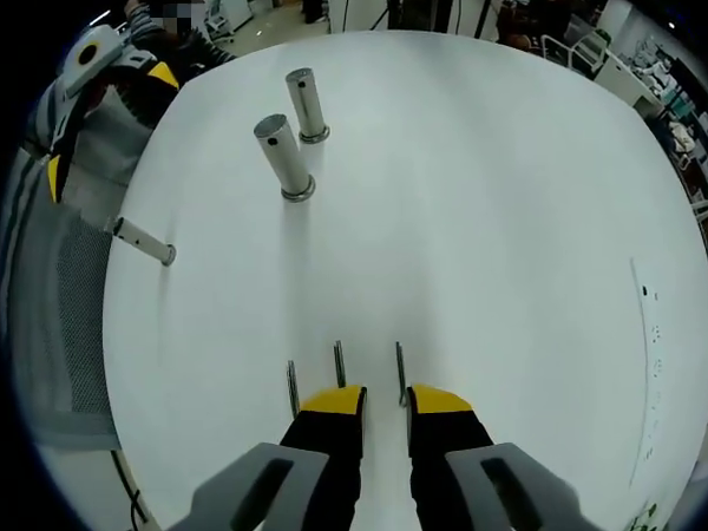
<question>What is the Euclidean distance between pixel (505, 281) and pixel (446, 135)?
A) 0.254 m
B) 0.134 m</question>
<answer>B</answer>
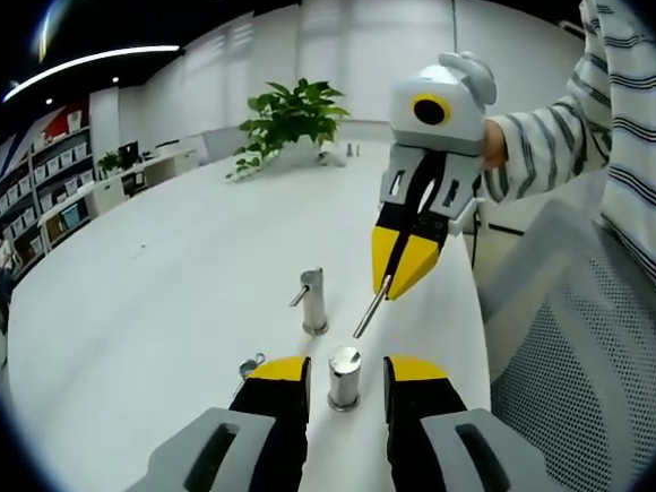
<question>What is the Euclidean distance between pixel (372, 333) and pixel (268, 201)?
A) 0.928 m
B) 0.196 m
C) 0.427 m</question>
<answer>C</answer>
